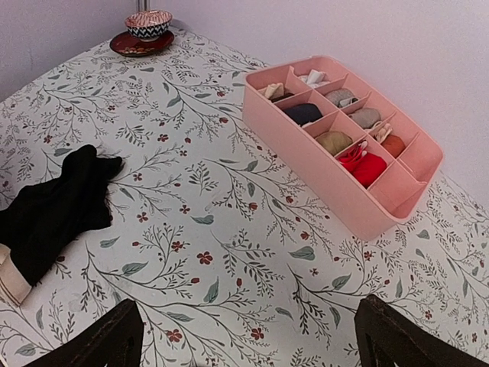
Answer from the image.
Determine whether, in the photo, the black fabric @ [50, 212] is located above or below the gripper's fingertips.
above

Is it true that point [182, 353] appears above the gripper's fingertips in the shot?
no

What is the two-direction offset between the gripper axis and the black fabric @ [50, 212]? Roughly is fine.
left by 23 cm, down by 5 cm

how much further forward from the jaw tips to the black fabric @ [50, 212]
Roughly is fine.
15 cm

